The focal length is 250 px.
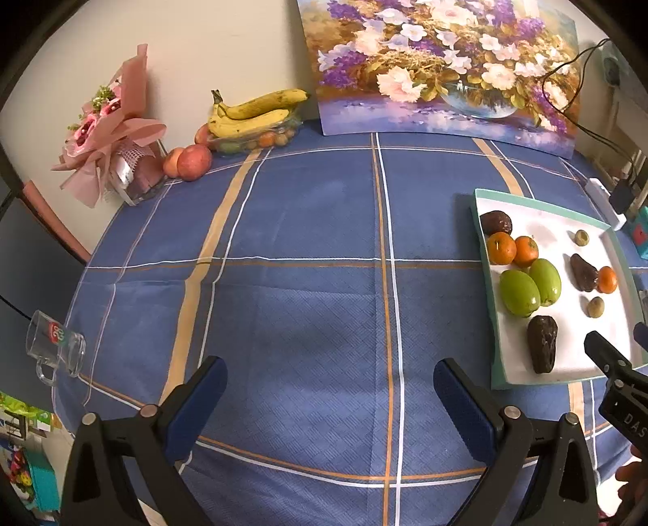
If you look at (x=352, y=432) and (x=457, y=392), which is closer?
(x=457, y=392)

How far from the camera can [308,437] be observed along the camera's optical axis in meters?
0.18

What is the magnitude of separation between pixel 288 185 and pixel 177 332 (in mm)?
250

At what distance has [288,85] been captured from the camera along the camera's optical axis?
391mm

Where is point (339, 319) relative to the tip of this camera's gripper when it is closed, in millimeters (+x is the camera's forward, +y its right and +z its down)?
(99, 11, -2)

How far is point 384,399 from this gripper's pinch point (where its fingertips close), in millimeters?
95

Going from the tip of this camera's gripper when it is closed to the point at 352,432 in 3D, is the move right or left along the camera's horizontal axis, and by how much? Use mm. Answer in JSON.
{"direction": "right", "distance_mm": 20}

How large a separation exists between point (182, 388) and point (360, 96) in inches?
18.56

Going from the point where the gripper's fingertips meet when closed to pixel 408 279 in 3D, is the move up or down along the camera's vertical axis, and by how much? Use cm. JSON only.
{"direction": "up", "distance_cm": 3.9}

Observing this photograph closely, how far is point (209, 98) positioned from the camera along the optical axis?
401 millimetres

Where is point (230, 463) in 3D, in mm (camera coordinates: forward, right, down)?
(171, -89, 164)

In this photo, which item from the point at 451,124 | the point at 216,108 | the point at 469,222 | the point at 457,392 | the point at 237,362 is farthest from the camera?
the point at 216,108

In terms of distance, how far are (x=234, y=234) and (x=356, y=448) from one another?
28.3 centimetres

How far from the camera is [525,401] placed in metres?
0.16

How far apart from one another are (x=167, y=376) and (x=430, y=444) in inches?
10.72

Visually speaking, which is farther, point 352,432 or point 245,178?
point 245,178

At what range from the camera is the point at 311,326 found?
0.23 m

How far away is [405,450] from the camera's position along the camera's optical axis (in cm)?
16.1

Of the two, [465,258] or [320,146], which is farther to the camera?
[320,146]

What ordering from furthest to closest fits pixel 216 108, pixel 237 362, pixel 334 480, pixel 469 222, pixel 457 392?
pixel 216 108
pixel 469 222
pixel 237 362
pixel 334 480
pixel 457 392

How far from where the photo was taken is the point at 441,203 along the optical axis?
280 mm

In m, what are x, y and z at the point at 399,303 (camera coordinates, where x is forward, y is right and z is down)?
(0.228, 0.068, 0.018)

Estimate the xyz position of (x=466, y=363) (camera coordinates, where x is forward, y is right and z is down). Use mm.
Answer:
(188, 123, 70)

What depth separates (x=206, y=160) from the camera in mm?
402

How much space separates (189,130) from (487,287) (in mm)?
690

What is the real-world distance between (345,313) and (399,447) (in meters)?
0.13

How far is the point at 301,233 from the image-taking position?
0.29 m
